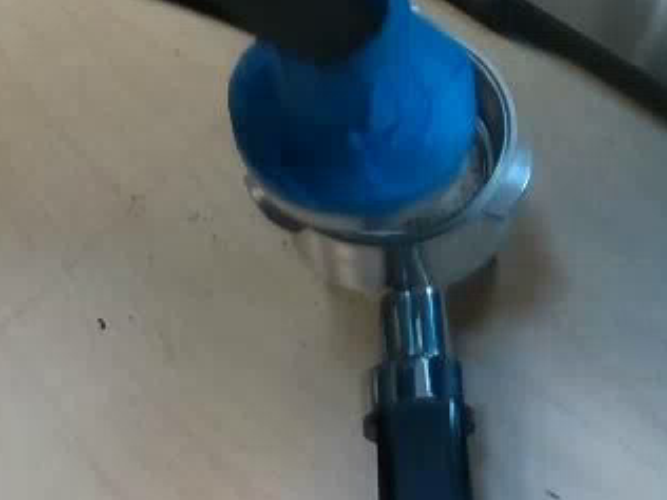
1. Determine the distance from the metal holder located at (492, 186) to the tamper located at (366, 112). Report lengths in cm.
4.5 cm
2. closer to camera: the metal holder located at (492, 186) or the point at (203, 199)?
the metal holder located at (492, 186)
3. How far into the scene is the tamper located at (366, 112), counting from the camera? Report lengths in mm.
252 mm
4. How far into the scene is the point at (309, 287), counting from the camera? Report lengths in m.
0.352 m
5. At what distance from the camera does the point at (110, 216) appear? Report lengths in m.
0.374 m
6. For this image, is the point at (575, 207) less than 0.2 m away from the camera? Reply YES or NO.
NO
